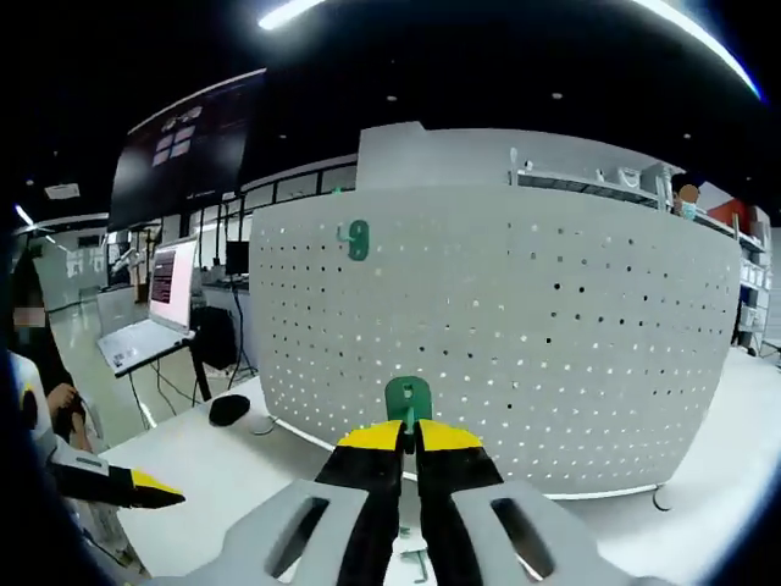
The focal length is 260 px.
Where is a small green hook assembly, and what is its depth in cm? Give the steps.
Location: (356, 237)
Endpoints: (353, 221), (353, 259)
Size in pixels = 259 - 221 = 38 px
Actual size ~ 4.3 cm
Depth = focal length * actual size / size in pixels = 260 * 4.3 / 38 = 29.4 cm
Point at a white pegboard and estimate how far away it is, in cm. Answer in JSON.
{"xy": [563, 318], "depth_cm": 21.1}
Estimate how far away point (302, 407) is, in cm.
36.1
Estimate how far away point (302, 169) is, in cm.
372.6
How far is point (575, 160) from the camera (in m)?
2.05
